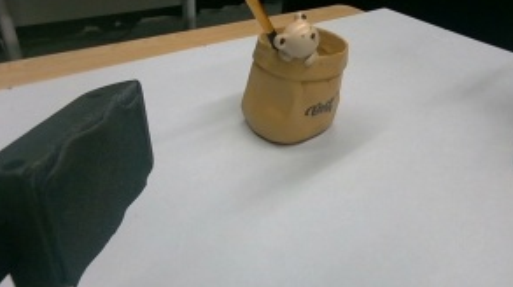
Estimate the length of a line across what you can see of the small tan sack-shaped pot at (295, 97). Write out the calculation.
Actual size: about 10.0 cm
Edges: (295, 16), (295, 142)
Size in pixels = 142 - 16 = 126 px
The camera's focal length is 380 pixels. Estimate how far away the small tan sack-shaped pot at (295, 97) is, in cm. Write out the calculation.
Depth = focal length * actual size / size in pixels = 380 * 10.0 / 126 = 30.2 cm
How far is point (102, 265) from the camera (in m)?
0.20
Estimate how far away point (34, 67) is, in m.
0.40
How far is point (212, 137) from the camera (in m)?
0.31
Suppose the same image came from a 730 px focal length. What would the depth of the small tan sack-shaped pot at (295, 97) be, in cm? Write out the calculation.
Depth = focal length * actual size / size in pixels = 730 * 10.0 / 126 = 57.9 cm
